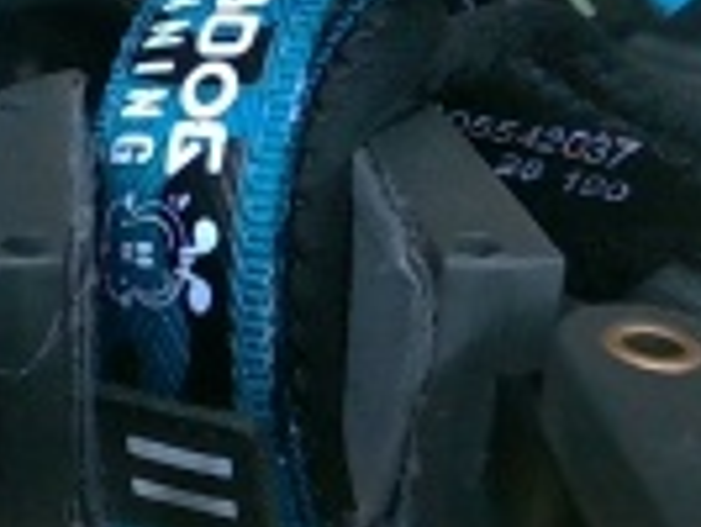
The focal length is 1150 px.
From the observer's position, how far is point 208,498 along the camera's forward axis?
3.93 inches

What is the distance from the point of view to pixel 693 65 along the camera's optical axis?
25.7cm

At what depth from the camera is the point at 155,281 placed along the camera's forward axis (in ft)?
0.327

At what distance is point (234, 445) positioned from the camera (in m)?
0.098

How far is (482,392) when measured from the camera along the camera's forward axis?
8.9 cm

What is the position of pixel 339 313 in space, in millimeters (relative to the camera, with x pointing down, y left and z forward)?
(4, 1, 102)

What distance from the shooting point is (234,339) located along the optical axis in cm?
9.9

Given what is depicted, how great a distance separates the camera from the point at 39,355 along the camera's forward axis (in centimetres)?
8.4

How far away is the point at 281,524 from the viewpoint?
0.329 feet

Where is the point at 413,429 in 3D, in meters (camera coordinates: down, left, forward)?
(0.012, -0.004, 0.090)

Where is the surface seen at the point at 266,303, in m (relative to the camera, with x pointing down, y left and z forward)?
(0.003, 0.007, 0.098)

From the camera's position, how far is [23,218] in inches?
3.44
